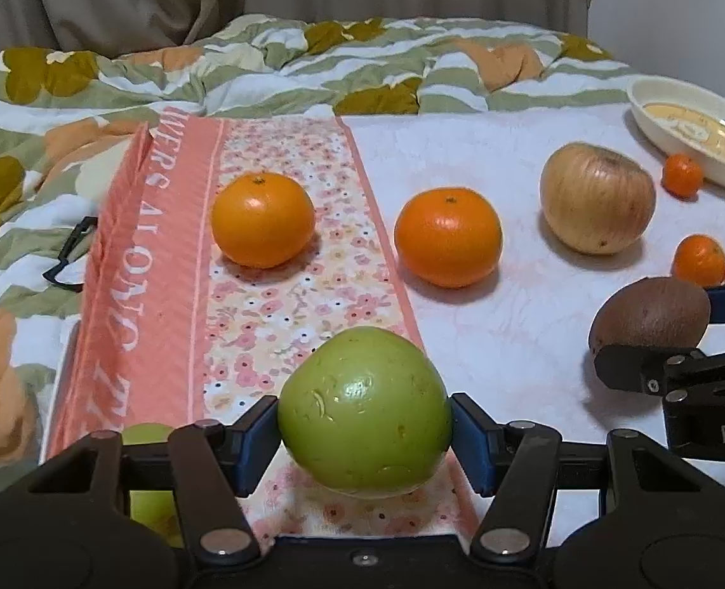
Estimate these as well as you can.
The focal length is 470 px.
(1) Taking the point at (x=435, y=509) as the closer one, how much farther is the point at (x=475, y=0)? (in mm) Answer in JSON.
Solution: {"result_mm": 1136}
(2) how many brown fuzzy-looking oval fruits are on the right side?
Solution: just one
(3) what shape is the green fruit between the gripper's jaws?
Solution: roughly round
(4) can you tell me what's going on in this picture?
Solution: a black gripper is holding a green fruit over a pink floral cloth and white surface, with other fruit around and a patterned bedspread behind.
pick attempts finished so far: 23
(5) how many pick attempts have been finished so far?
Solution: 23 pick attempts
